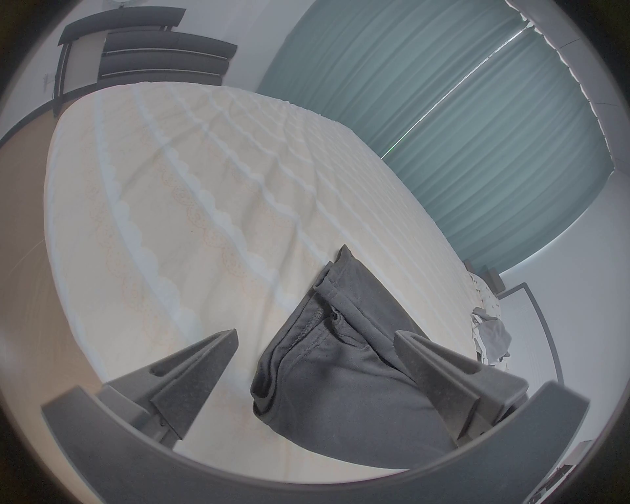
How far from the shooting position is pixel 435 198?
129.7 cm

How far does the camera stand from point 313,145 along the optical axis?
0.40m

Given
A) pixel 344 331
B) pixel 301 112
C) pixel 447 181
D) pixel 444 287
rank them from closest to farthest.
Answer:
1. pixel 344 331
2. pixel 444 287
3. pixel 301 112
4. pixel 447 181

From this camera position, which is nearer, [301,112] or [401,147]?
[301,112]

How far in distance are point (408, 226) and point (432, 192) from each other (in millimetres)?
1166

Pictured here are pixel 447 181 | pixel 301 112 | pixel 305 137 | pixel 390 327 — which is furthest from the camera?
pixel 447 181

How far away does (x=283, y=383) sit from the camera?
102 millimetres

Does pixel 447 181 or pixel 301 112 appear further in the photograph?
pixel 447 181

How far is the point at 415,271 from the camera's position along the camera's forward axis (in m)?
0.36

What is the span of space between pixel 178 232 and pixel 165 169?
84 millimetres

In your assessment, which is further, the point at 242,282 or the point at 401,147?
the point at 401,147

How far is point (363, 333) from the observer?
0.15 m

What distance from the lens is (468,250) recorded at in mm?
1341

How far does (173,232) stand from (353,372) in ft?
0.65

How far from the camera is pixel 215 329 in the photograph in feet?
0.34

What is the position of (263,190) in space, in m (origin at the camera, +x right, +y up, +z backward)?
(-0.063, 0.077, -0.201)

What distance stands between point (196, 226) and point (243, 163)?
12.6 centimetres

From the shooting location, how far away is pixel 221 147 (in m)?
0.20

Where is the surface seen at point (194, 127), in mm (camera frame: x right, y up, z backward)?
(-177, 185, -183)

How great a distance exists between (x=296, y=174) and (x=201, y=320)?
0.25 metres

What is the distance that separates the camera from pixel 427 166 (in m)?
1.21

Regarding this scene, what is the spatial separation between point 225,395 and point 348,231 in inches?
9.98

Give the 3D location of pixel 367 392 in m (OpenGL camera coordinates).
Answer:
(0.053, -0.142, -0.137)
